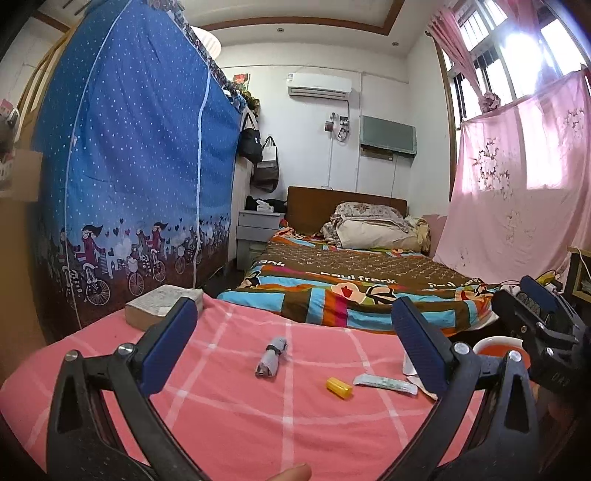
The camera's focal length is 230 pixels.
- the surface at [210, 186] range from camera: 1.32m
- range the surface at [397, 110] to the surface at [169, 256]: 2.96m
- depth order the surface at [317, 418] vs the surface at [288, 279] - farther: The surface at [288, 279]
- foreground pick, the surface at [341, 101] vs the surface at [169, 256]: The surface at [169, 256]
